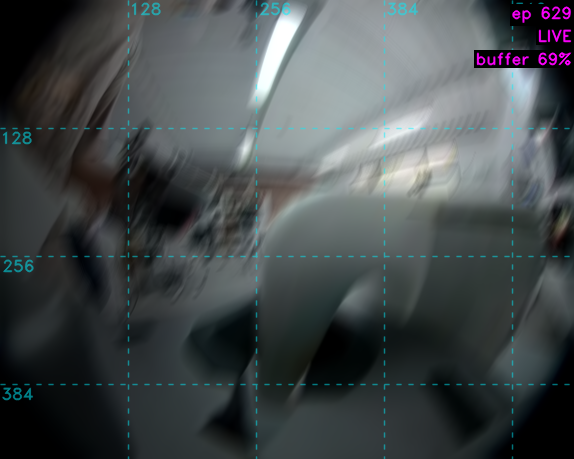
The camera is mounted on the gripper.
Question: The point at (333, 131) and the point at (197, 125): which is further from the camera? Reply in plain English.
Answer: In terms of distance to the camera, between the point at (333, 131) and the point at (197, 125) the larger belongs to the point at (333, 131).

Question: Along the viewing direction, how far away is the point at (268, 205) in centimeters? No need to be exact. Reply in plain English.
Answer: The z-distance from the camera to the point at (268, 205) is 496 centimeters.

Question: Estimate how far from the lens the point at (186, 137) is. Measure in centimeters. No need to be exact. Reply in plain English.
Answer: Measured from the camera, the point at (186, 137) is 233 centimeters away.

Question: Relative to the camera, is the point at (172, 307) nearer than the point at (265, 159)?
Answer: Yes.

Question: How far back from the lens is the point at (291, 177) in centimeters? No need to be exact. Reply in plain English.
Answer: From where the picture was taken, the point at (291, 177) is about 517 centimeters away.

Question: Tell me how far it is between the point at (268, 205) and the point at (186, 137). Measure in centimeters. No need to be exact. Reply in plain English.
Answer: The 3D distance between the point at (268, 205) and the point at (186, 137) comes to 334 centimeters.

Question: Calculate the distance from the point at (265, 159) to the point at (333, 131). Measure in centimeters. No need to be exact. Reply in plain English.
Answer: The Euclidean distance from the point at (265, 159) to the point at (333, 131) measures 233 centimeters.

